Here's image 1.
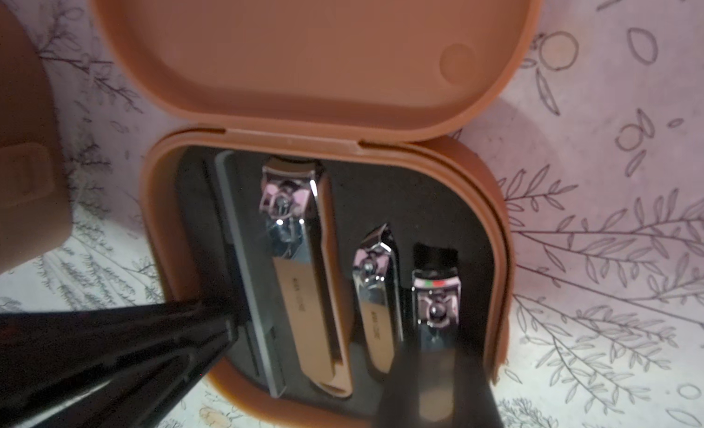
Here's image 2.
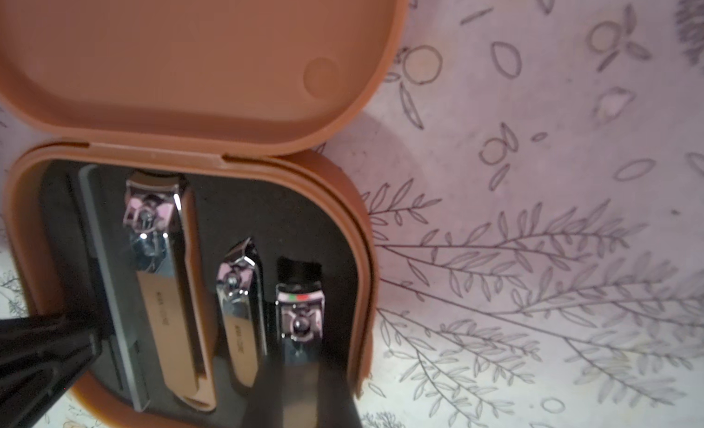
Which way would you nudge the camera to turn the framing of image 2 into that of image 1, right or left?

Left.

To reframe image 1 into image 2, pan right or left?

Right.

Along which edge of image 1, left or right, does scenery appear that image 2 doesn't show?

Left.

